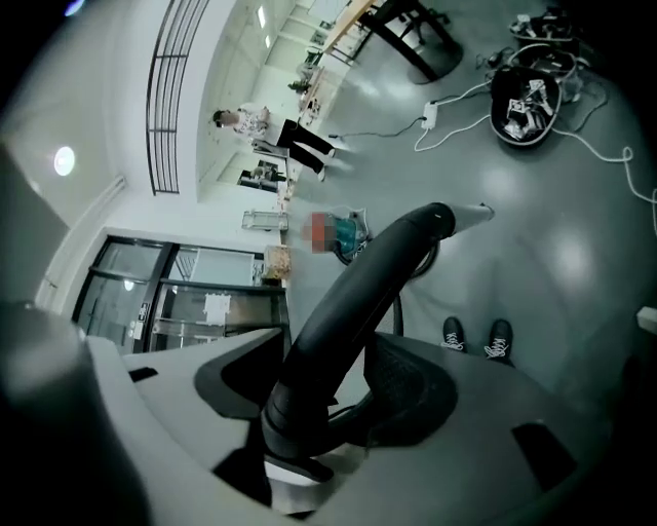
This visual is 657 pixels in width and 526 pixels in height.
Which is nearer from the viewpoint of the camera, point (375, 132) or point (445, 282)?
point (445, 282)

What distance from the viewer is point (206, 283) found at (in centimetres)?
261.4

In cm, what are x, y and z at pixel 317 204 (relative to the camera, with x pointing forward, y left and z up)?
(231.5, 9.9, 80.0)

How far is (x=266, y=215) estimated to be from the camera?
3.918m

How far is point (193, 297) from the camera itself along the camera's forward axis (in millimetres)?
2340

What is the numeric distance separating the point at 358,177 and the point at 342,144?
2.621 ft

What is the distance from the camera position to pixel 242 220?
11.696 feet

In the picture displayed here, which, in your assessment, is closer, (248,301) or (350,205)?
(350,205)

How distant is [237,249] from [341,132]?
10.272 feet

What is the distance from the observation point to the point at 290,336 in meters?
2.785

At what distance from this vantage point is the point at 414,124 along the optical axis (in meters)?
0.855

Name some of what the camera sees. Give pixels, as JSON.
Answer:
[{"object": "curved black handle tube", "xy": [359, 299]}]

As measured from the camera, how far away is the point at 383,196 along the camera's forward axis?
1.143 meters

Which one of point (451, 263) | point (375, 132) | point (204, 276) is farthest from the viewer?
point (204, 276)

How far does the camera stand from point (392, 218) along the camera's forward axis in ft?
3.449

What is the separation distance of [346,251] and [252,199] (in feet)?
13.725

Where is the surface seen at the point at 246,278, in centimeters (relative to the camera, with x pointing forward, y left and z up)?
(315.6, 167.5, -47.5)

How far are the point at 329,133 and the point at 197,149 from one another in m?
2.846
